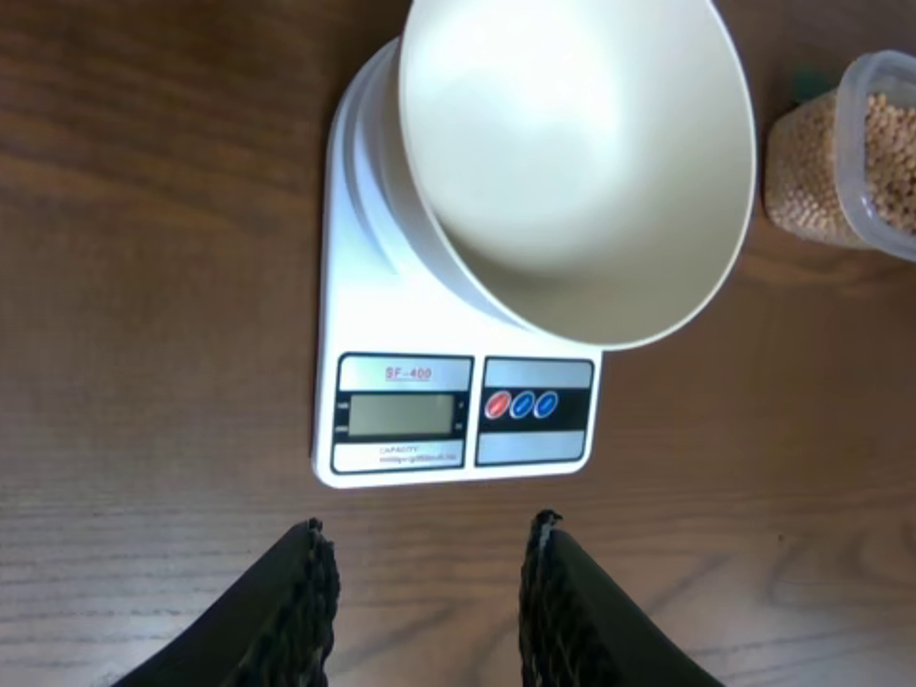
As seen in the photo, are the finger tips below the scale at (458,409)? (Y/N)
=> Y
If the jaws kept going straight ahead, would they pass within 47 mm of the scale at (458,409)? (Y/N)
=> N
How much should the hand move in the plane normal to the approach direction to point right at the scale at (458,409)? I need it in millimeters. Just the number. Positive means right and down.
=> [13, 89]
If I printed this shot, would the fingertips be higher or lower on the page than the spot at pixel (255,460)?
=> lower
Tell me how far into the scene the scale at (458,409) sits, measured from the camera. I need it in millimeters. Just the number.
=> 301
